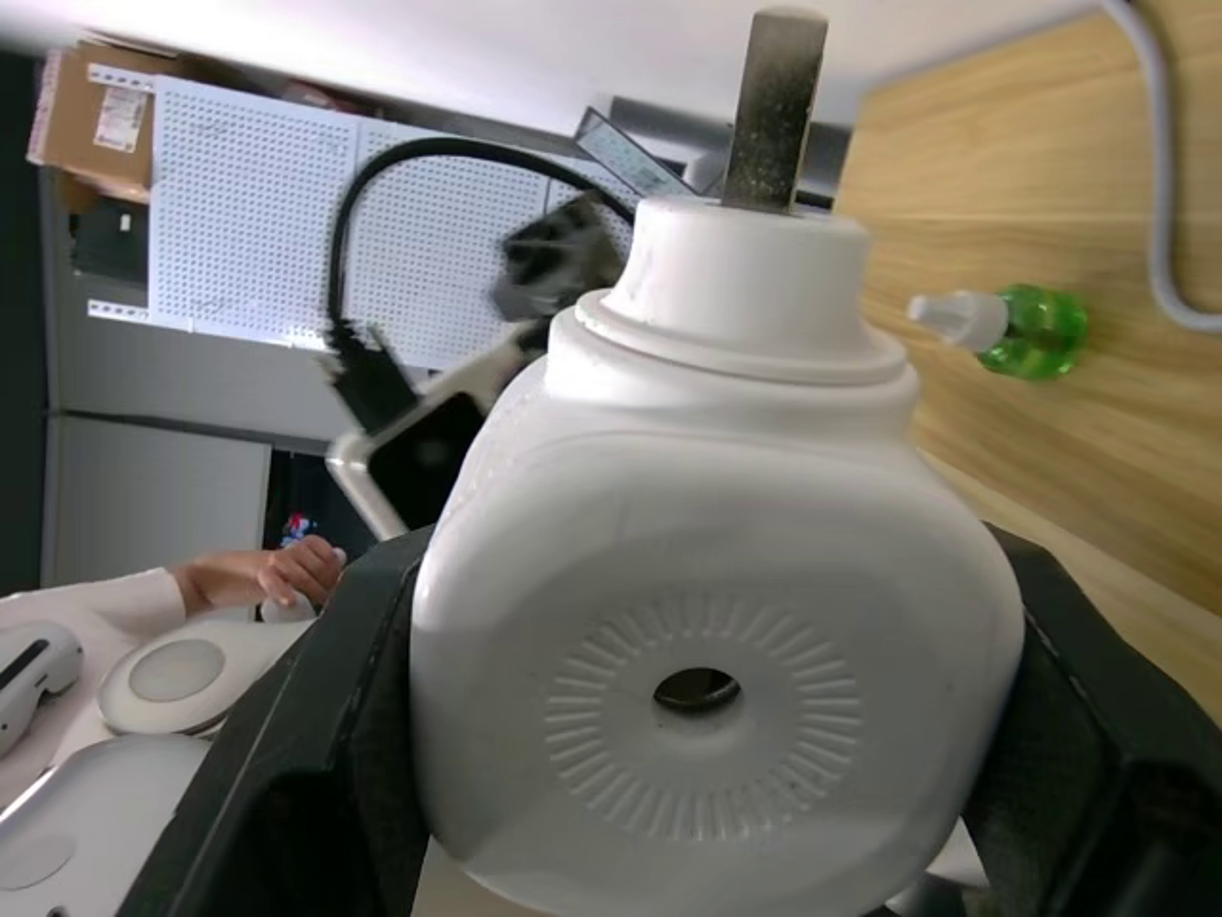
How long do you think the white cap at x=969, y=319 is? 4.7 cm
